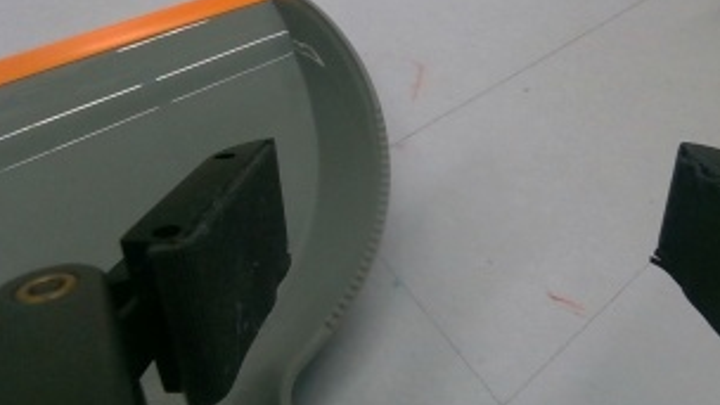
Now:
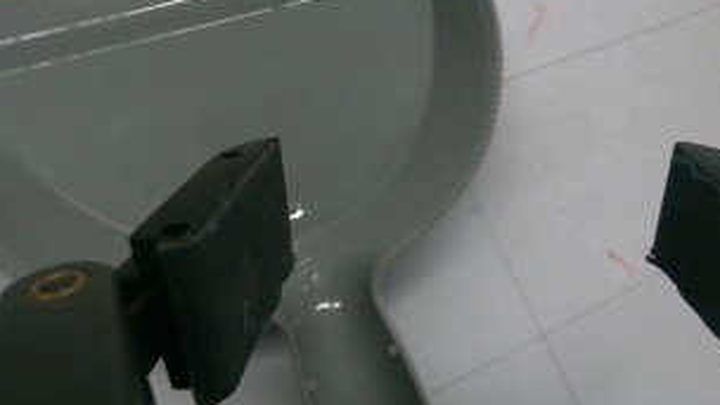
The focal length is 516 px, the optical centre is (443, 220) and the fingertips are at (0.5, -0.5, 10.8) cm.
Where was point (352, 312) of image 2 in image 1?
out of view
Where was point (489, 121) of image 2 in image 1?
[382, 186]
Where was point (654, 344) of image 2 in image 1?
[625, 383]
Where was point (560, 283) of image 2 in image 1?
[506, 341]
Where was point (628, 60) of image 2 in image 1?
[518, 97]
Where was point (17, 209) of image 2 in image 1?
out of view
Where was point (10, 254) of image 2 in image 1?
out of view
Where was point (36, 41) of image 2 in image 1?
out of view
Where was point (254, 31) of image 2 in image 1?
[144, 132]
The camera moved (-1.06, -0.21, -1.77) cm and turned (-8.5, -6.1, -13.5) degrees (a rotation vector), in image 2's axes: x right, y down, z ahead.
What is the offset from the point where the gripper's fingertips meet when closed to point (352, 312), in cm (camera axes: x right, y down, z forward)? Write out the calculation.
Same point in image 1: out of view, so can't triangulate
Estimated depth ≈ 14.6 cm
Right of the camera = (x - centre x) · depth / focal length = (352 - 443) · 14.6 / 516 = -2.6 cm
Down from the camera = (y - centre y) · depth / focal length = (312 - 220) · 14.6 / 516 = 2.6 cm
From the fingertips = (right, down, depth) - fingertips = (-2.6, 2.6, 14.6) - (0.5, -0.5, 10.8) = (-3.1, 3.1, 3.8) cm
Between the fingers? no
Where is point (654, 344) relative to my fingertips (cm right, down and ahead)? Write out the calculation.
Same point in image 1: (625, 383)
Lens distortion: small
With the camera's turn undone = (625, 383) rotated by (8.5, 6.1, 13.5) degrees = (645, 351)
Parallax in x = 645 - 654 = -9 px, too small to triangulate
Estimated depth ≈ 18.3 cm
Right of the camera = (x - centre x) · depth / focal length = (654 - 443) · 18.3 / 516 = 7.5 cm
Down from the camera = (y - centre y) · depth / focal length = (344 - 220) · 18.3 / 516 = 4.4 cm
From the fingertips = (right, down, depth) - fingertips = (7.5, 4.4, 18.3) - (0.5, -0.5, 10.8) = (7.0, 4.9, 7.5) cm
Between the fingers? no
